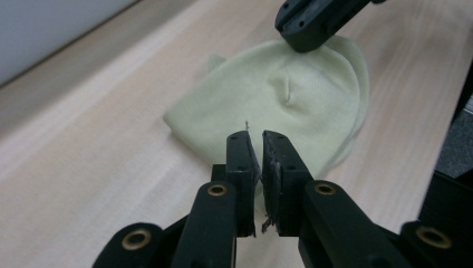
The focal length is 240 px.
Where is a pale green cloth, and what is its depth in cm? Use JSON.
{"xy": [280, 91], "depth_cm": 13.6}
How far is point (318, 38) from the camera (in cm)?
12.9
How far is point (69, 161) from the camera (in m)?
0.13
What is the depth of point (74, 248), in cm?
11.5
